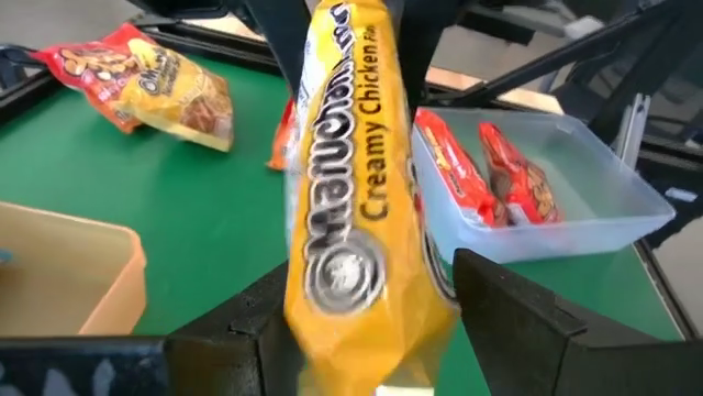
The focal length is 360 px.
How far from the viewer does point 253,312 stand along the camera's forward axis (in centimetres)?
6.6

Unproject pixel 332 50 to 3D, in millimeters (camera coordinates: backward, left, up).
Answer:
(-97, 6, 41)

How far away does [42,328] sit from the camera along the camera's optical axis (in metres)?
0.241

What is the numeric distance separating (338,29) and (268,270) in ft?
0.796

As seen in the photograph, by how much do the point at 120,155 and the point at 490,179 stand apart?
39.1cm

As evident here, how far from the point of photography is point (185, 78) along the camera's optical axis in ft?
1.253

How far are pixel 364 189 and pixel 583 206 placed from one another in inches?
18.69

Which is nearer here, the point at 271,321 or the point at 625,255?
the point at 271,321

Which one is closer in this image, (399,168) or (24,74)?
(399,168)

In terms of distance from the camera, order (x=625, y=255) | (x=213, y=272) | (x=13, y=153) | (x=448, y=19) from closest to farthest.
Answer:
1. (x=448, y=19)
2. (x=213, y=272)
3. (x=13, y=153)
4. (x=625, y=255)

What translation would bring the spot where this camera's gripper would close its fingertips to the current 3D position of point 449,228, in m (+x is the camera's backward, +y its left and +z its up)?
(-0.227, -0.080, -0.006)

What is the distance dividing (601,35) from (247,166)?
0.454m

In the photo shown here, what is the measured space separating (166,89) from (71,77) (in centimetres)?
10.5

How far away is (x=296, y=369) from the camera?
0.081 m

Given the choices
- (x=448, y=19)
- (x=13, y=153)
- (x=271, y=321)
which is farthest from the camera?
(x=13, y=153)

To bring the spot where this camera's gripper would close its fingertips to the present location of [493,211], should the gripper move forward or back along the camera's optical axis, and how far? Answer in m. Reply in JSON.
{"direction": "forward", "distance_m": 0.197}

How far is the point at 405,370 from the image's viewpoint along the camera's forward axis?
6.4cm

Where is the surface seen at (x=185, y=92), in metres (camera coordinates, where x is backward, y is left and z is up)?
(-0.371, 0.178, 0.114)

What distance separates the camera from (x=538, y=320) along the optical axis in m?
0.066

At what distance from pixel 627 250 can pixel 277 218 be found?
399 mm

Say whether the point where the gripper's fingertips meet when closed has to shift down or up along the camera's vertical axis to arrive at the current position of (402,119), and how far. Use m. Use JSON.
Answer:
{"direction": "up", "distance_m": 0.038}

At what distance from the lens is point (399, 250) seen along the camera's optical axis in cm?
6.7

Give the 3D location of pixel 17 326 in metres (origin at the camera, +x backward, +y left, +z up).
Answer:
(-0.239, 0.229, -0.084)

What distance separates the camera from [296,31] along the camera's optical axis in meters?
0.125

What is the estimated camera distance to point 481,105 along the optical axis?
518 mm

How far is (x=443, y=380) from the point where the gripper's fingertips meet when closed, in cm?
20.4
